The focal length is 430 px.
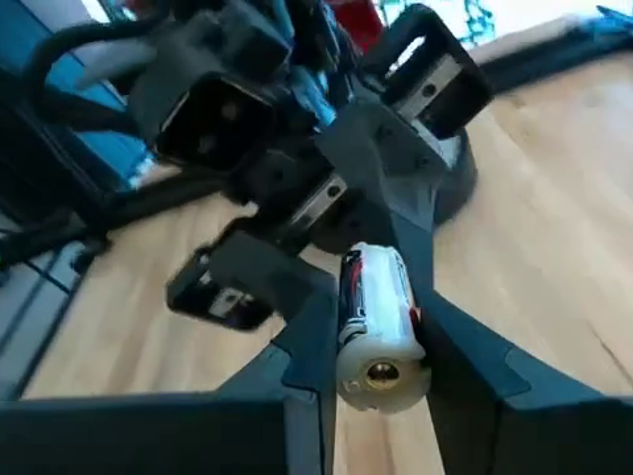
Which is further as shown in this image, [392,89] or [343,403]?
[343,403]

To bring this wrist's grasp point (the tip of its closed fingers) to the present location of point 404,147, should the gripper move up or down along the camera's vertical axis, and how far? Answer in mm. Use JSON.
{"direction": "up", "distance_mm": 56}

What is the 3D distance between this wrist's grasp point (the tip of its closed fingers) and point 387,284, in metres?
0.007

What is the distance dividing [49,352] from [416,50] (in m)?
0.466

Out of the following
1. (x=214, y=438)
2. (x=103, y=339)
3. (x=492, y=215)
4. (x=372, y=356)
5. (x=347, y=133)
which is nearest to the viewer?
(x=214, y=438)

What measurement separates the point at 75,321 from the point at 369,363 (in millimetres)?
485

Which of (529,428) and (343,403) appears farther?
(343,403)

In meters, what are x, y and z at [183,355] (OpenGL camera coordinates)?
(-0.115, -0.103, -0.384)

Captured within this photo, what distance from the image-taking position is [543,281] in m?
0.304

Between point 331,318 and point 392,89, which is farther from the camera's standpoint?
point 392,89

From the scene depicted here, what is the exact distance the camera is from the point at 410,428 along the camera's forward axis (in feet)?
0.868

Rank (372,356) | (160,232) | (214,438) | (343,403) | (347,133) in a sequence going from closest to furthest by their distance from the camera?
(214,438) → (372,356) → (347,133) → (343,403) → (160,232)

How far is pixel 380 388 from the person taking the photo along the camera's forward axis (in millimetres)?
91

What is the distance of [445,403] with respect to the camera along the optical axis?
0.081 m

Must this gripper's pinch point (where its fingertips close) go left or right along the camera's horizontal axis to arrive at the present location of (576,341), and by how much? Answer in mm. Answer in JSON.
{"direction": "right", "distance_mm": 150}

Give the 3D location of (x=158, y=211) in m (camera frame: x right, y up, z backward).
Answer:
(-0.215, 0.035, -0.604)

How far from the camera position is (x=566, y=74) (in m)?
0.494

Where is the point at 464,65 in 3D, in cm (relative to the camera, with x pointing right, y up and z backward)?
(6.1, 7.1, -17.3)

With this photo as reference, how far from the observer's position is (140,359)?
401 mm

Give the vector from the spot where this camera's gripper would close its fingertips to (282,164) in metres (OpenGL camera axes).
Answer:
(-0.033, 0.052, -0.087)

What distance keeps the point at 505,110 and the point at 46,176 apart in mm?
562

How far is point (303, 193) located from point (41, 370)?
38.8 centimetres

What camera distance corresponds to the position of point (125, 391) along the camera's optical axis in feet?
1.240

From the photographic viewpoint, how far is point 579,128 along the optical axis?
413mm

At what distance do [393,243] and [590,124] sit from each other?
37.2cm

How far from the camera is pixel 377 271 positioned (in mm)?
115

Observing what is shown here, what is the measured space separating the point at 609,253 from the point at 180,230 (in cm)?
46.0
